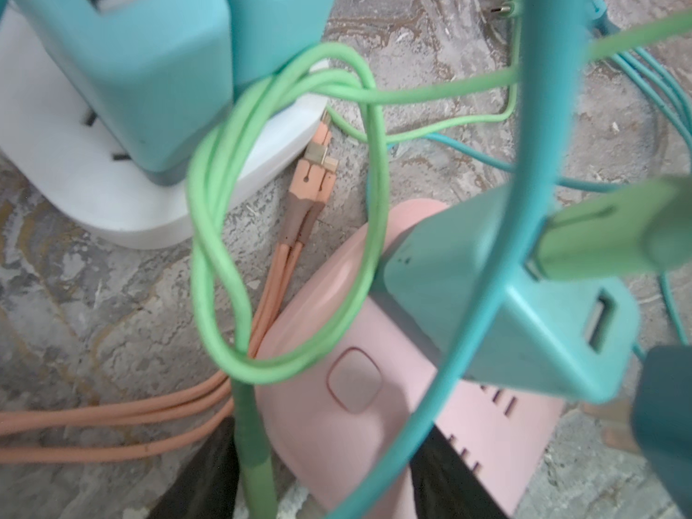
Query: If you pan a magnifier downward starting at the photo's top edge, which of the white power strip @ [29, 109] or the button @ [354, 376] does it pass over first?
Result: the white power strip
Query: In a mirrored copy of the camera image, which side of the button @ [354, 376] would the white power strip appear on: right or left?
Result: right
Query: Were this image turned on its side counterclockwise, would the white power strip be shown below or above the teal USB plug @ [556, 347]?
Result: below
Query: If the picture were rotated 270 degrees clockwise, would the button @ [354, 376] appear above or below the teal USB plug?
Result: below
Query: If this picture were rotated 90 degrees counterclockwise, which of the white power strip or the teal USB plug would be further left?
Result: the white power strip
